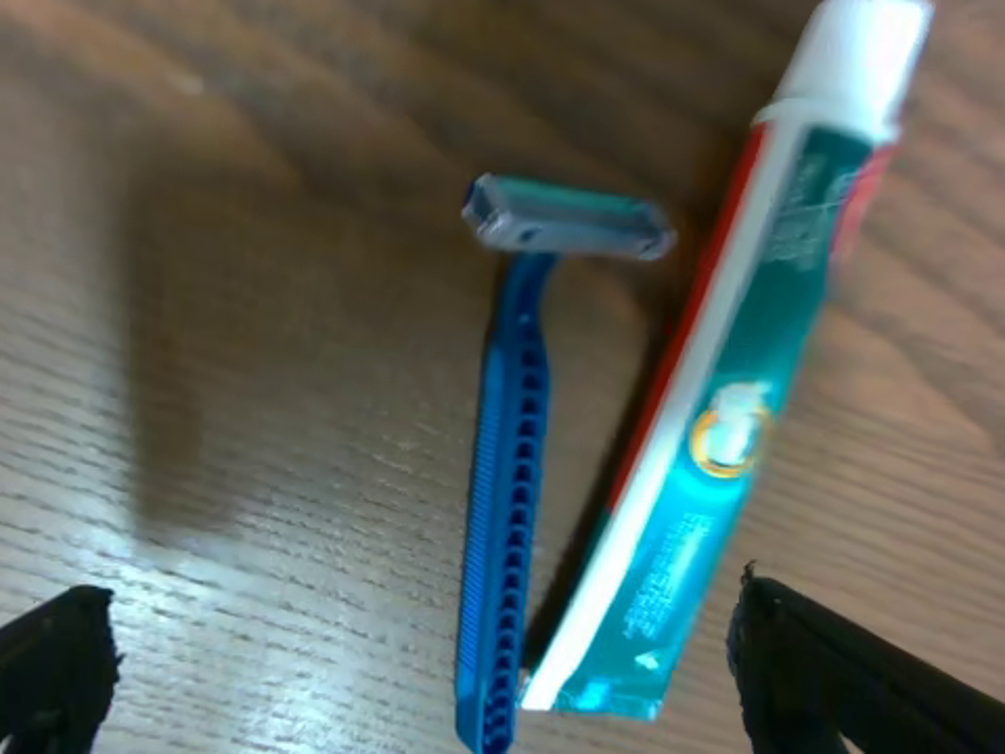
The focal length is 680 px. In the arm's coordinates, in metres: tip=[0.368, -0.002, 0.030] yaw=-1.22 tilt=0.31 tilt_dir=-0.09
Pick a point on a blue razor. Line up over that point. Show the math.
Blue razor: at (507, 503)
Where the gripper would land: (374, 510)
Offset right in the image: about 0.026 m
Offset up in the image: about 0.003 m
Image right, in the arm's axes = (cos(yaw), sin(yaw)) = (cos(-1.22), sin(-1.22)) = (0.344, -0.939)
Image up, in the arm's axes = (-sin(yaw), cos(yaw)) = (0.939, 0.344)
Move = offset right * image right + offset up * image up = 0.026 * (0.344, -0.939) + 0.003 * (0.939, 0.344) = (0.012, -0.023) m
Target = tip + move = (0.368, -0.002) + (0.012, -0.023) = (0.380, -0.025) m
Length of the move = sqrt(0.012^2 + (-0.023)^2) = 0.026 m
Lined up already (within 0.02 m)? 0.026 >= 0.02, so no
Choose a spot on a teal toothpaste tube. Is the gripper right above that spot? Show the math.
Teal toothpaste tube: at (719, 419)
Where the gripper would land: (374, 510)
Offset right in the image: about 0.060 m
Offset up in the image: about 0.022 m
Image right, in the arm's axes = (cos(yaw), sin(yaw)) = (cos(-1.22), sin(-1.22)) = (0.344, -0.939)
Image up, in the arm's axes = (-sin(yaw), cos(yaw)) = (0.939, 0.344)
Move = offset right * image right + offset up * image up = 0.060 * (0.344, -0.939) + 0.022 * (0.939, 0.344) = (0.041, -0.049) m
Target = tip + move = (0.368, -0.002) + (0.041, -0.049) = (0.409, -0.051) m
Length of the move = sqrt(0.041^2 + (-0.049)^2) = 0.064 m
Lined up (within 0.02 m)? 0.064 >= 0.02, so no
